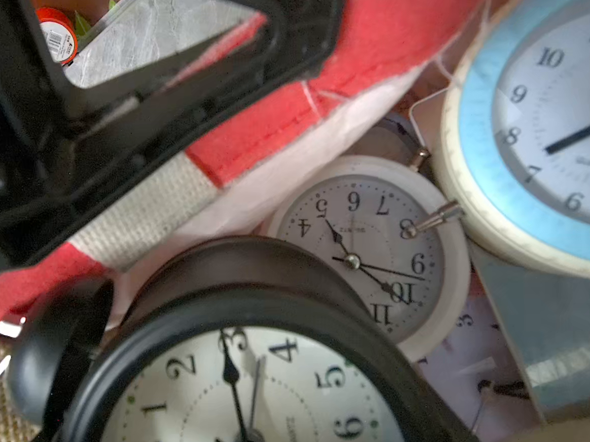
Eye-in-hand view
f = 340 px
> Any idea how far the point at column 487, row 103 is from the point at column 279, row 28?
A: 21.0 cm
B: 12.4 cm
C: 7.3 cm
C
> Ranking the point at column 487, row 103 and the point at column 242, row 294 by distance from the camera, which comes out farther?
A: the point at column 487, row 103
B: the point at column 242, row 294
A
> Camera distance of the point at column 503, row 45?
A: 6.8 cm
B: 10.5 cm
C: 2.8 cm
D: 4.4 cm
B
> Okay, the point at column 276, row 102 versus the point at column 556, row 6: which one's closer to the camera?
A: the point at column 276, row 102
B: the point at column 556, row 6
A
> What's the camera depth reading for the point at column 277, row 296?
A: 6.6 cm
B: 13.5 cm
A
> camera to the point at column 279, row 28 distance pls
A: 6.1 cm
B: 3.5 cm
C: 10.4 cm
A
